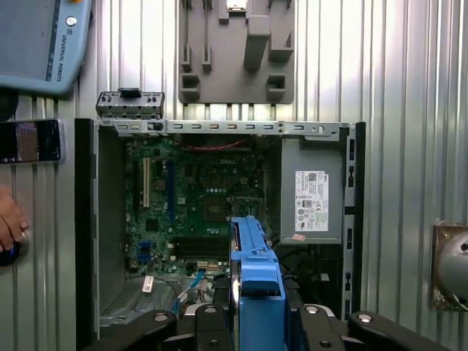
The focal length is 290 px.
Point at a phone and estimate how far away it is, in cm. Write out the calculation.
Position in the image: (28, 142)
Edge pixels: (30, 121), (32, 161)
Span in pixels = √((32 - 30)² + (161 - 121)²) = 40 px
Real span ≈ 7.3 cm
Distance from the camera = focal length · real span / span in pixels = 290 · 7.3 / 40 = 52.9 cm
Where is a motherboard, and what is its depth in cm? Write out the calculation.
Position in the image: (186, 188)
Edge pixels: (126, 205), (265, 205)
Span in pixels = 265 - 126 = 139 px
Real span ≈ 24.5 cm
Distance from the camera = focal length · real span / span in pixels = 290 · 24.5 / 139 = 51.1 cm
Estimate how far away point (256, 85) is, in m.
0.518
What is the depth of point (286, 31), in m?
0.515
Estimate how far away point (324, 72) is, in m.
0.525
